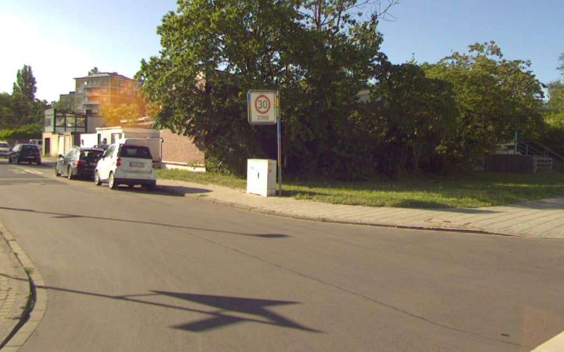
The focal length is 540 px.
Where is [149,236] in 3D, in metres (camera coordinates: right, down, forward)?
(-2.15, 0.95, 8.62)

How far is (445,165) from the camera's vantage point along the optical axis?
27273 mm

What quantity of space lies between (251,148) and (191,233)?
13761mm

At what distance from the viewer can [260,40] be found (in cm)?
2134

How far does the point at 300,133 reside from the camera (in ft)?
64.2

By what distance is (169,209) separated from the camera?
1230cm

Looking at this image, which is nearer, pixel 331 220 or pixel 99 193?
pixel 331 220

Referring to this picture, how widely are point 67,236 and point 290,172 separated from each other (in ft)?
49.9

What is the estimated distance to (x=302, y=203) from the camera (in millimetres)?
14002

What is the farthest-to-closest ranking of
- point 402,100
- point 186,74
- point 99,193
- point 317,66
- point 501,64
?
point 501,64 → point 402,100 → point 317,66 → point 186,74 → point 99,193

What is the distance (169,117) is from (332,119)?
7.41m

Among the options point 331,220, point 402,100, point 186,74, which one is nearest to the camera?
point 331,220

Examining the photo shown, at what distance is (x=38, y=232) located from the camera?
8812mm

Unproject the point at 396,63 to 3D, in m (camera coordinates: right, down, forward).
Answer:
(4.89, -4.73, 24.19)

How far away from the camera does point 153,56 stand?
23.4 m

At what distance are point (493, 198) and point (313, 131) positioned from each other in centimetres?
687

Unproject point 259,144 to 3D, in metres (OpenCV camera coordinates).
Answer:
(-1.11, -1.43, 25.59)

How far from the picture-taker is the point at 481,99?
25.8 m

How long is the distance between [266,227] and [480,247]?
3.62 meters

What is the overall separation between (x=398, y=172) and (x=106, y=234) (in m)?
18.0

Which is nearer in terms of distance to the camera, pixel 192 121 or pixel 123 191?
pixel 123 191

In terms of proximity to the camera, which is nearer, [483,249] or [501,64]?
[483,249]

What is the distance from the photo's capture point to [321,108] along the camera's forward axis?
73.5 feet
